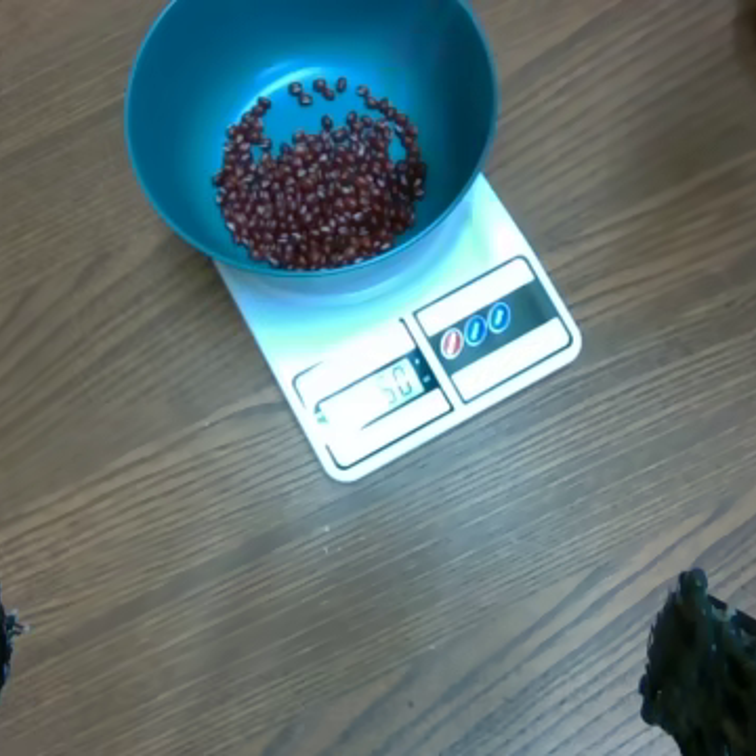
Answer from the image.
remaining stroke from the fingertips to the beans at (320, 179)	29.6 cm
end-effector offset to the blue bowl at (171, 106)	8.5 cm left / 4.6 cm up / 29.2 cm forward
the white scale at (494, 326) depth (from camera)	36.1 cm
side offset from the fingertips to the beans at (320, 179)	1.1 cm left
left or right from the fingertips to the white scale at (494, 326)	Right
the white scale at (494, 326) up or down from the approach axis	Down
